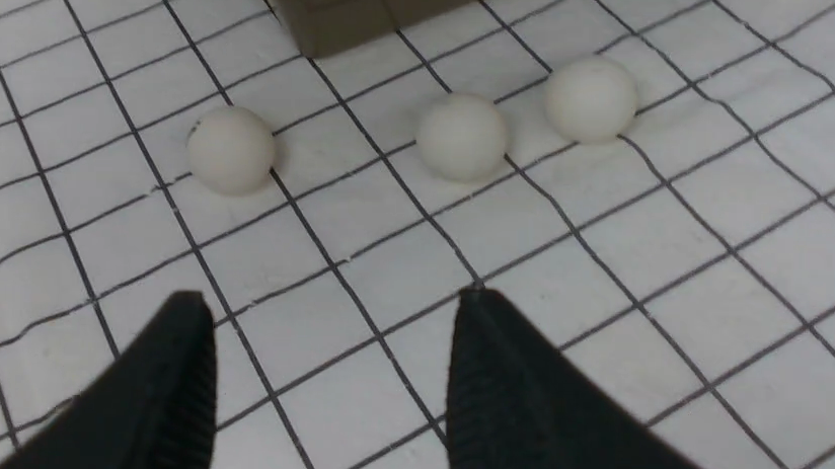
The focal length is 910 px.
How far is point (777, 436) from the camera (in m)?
0.332
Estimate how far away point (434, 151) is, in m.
0.398
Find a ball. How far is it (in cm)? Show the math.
Pixel: (462, 137)
Endpoints: (419, 123), (505, 151)
Apparent size = √((505 - 419)² + (151 - 123)²) = 90 px
True size ≈ 3.9 cm
Depth = focal length · true size / apparent size = 910 · 3.9 / 90 = 39.4 cm
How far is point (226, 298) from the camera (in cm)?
38.5
